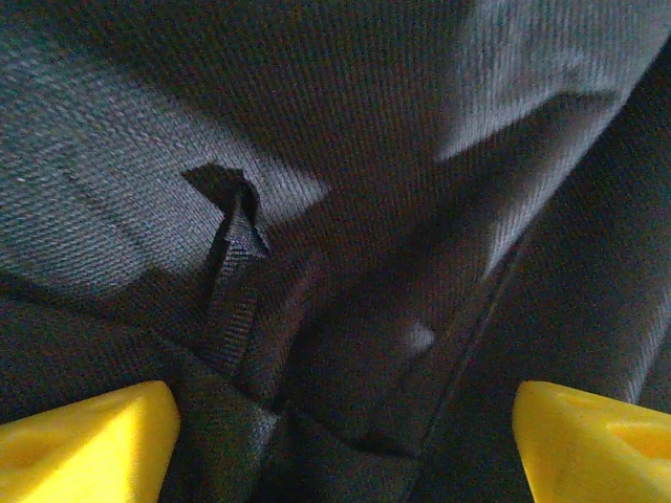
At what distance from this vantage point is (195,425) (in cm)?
9.2

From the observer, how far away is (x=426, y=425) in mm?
105

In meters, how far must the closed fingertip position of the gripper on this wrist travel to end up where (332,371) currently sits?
0.012

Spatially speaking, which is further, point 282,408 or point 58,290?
point 282,408

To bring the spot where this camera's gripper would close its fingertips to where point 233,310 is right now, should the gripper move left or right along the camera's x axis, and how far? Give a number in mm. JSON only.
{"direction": "left", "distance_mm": 25}

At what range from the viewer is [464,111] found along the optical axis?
0.272 ft

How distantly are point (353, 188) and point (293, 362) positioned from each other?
0.157ft

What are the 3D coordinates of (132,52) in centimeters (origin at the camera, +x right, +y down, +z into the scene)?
(-3.3, -3.2, 6.7)

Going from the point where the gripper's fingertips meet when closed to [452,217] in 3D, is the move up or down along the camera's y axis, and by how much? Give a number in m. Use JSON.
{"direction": "up", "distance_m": 0.042}

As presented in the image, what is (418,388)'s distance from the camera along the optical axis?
0.105 meters

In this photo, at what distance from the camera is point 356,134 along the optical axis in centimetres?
8.2

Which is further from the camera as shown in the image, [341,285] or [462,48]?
[341,285]

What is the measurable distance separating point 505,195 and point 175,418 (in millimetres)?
90

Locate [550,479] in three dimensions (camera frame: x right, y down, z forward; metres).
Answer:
(0.041, 0.044, 0.079)

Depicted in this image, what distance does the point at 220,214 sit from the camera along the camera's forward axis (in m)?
0.088

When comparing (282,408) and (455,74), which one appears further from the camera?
(282,408)

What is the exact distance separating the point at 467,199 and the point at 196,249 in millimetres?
62

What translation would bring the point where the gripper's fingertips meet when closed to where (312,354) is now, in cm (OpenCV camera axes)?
(-0.8, -0.8, 1.2)

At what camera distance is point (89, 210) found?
76 mm

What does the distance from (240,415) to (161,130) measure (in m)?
0.062

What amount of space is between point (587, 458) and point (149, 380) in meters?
0.086

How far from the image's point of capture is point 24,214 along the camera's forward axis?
71mm

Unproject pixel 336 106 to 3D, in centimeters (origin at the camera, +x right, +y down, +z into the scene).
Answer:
(0.0, -2.7, 7.7)

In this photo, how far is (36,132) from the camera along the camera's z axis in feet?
0.228
